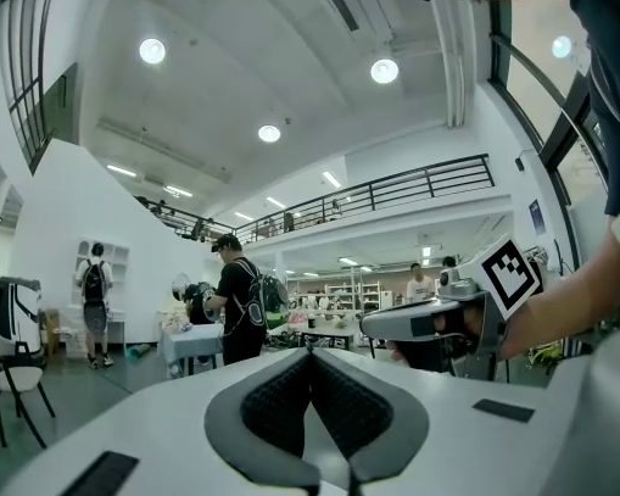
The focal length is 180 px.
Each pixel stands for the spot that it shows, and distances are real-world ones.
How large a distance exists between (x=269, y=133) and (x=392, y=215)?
4119mm

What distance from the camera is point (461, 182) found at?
3.854 m

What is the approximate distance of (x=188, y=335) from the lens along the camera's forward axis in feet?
5.151

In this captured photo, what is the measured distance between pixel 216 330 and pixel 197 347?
0.463 m

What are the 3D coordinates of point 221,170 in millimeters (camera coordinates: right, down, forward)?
(-4097, -3654, 7759)

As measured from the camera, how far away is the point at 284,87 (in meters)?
4.585

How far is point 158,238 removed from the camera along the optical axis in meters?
3.832

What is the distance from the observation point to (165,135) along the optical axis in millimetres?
5370

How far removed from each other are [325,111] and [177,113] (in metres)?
5.036

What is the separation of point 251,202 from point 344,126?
6328 mm

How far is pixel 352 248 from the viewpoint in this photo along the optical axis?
230.51 inches

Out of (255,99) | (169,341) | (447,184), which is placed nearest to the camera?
(169,341)

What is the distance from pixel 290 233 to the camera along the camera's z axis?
5830mm

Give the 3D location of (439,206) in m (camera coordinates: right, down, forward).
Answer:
(2.969, -0.985, 3.721)

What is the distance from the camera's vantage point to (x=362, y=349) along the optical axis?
4191 millimetres

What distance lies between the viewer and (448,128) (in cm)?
407.6

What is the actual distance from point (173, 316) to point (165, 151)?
25.639 feet

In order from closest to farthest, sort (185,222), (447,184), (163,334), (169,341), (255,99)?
(169,341)
(163,334)
(447,184)
(255,99)
(185,222)

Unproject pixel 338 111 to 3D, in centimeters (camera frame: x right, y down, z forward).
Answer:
(94.1, -462.1, 544.2)

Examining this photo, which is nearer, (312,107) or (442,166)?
(442,166)

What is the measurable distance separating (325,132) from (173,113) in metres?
5.335

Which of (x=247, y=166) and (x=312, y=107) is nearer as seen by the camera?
(x=312, y=107)

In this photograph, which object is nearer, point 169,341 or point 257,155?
point 169,341
